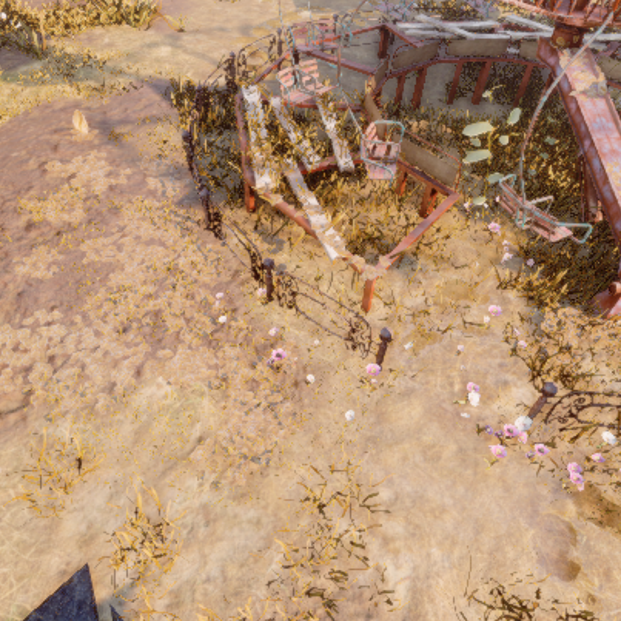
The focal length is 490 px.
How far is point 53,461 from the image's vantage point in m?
5.73

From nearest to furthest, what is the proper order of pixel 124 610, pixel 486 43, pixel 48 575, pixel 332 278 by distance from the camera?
pixel 124 610 < pixel 48 575 < pixel 332 278 < pixel 486 43

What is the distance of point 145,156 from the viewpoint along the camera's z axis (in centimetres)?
1016

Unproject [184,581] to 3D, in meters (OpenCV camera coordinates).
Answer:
(-1.33, 2.85, 4.84)

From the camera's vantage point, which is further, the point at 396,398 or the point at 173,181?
the point at 173,181

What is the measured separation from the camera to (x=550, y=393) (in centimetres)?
564

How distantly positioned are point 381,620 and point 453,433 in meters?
2.38

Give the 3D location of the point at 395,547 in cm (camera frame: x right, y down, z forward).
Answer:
(89, 251, 495)

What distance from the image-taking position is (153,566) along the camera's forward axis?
4.96 meters

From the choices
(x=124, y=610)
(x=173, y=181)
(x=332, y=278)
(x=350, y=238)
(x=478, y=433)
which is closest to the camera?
(x=124, y=610)

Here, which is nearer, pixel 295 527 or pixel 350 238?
pixel 295 527

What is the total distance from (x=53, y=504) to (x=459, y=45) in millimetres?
12939

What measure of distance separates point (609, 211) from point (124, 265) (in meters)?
7.82

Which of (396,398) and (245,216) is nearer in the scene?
(396,398)

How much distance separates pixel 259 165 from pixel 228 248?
1547 mm

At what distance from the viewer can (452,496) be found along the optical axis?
541 cm

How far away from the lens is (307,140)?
9.46 metres

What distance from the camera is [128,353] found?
21.6 ft

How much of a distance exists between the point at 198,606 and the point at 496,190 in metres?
8.89

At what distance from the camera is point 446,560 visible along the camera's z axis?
4.90m

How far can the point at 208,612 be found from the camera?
4220 millimetres

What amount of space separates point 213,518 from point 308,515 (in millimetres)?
1053

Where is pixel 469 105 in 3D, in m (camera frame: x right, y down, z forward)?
(4.22, -5.36, 13.99)
